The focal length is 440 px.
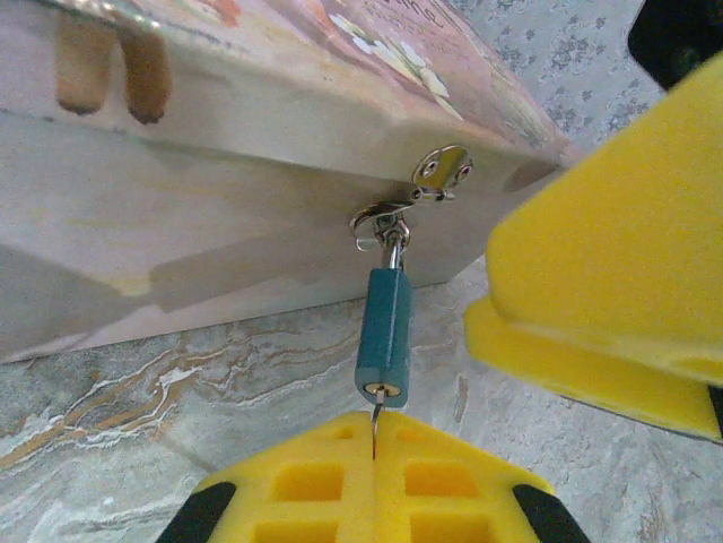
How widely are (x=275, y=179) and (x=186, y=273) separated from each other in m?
0.033

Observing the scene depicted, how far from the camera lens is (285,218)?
97mm

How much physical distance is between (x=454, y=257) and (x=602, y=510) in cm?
13.6

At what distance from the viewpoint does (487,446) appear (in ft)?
0.583

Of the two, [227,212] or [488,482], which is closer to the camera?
[488,482]

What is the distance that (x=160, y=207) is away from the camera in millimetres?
75

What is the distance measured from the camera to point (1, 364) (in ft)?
0.310

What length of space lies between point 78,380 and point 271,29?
0.089 metres

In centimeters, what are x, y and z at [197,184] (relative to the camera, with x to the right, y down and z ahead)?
(-2.8, -1.5, 7.4)

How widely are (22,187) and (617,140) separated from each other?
0.250ft

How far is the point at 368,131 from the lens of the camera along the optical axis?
0.079 metres

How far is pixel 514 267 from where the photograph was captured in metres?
0.063

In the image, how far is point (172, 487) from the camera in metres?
0.101

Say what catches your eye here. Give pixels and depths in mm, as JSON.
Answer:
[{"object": "padlock", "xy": [384, 337], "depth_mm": 92}, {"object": "key", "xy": [374, 432], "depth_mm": 79}]

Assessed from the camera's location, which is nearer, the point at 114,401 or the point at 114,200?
the point at 114,200

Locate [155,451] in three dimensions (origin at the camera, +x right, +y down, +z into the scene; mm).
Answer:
(-50, 42, 103)

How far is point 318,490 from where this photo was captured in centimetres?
7.4

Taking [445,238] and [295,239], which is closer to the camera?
[295,239]
